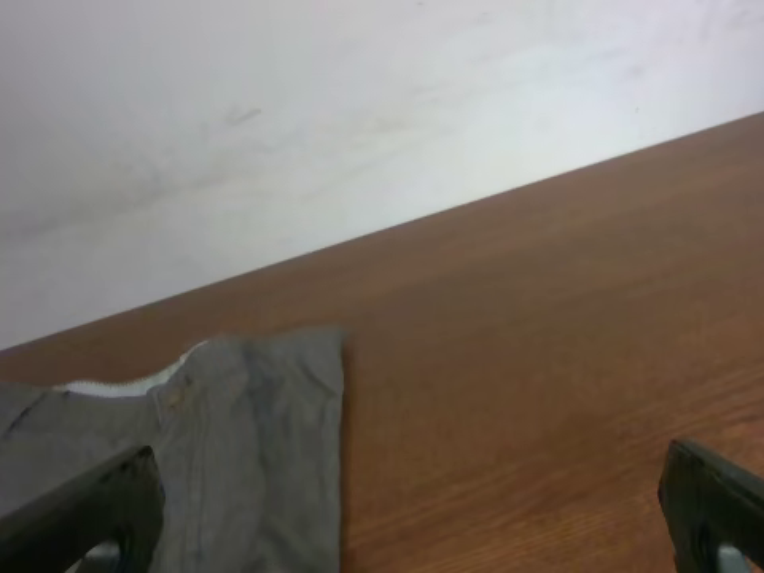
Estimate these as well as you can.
my fingertips and the cloth at (x=234, y=419): how far apart? [meters]
=> around 0.248 metres
